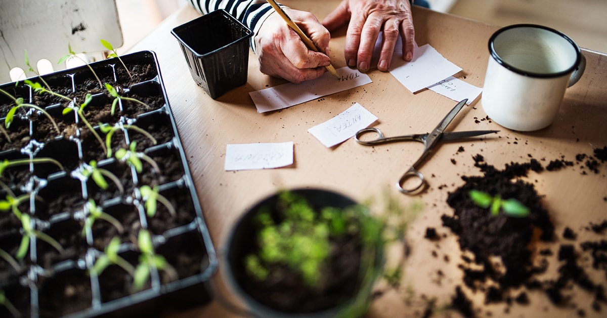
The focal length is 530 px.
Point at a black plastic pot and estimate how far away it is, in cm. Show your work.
Position in the image: (215, 51)
Edge pixels: (203, 15), (228, 90)
Apparent size = √((228 − 203)² + (90 − 15)²) = 79 px
True size ≈ 8.6 cm
Distance from the camera = focal length × true size ÷ apparent size = 530 × 8.6 ÷ 79 = 57.7 cm
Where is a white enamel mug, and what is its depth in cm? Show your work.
Position in the image: (529, 75)
Edge pixels: (501, 125), (553, 29)
Apparent size = √((553 − 501)² + (125 − 29)²) = 109 px
True size ≈ 10.7 cm
Distance from the camera = focal length × true size ÷ apparent size = 530 × 10.7 ÷ 109 = 52.0 cm
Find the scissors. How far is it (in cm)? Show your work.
Position in the image: (427, 145)
Edge pixels: (360, 143), (496, 130)
Apparent size = √((496 − 360)² + (143 − 130)²) = 137 px
True size ≈ 13.5 cm
Distance from the camera = focal length × true size ÷ apparent size = 530 × 13.5 ÷ 137 = 52.2 cm
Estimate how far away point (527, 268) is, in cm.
43.4
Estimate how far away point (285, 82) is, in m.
0.604
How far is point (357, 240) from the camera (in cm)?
38.4
